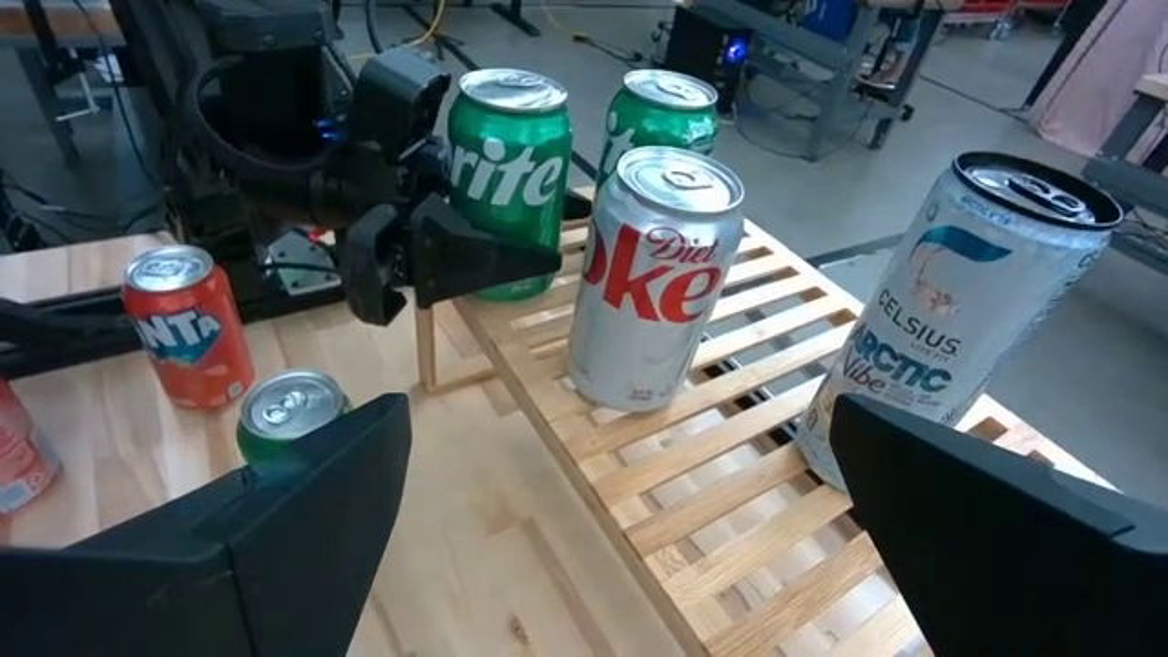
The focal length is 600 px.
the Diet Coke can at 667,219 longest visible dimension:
125 mm
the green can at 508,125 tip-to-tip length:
85 mm
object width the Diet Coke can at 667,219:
60 mm
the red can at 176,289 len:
126 mm
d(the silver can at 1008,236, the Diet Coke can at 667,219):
115 mm
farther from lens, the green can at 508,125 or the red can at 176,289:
The red can
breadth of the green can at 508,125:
57 mm
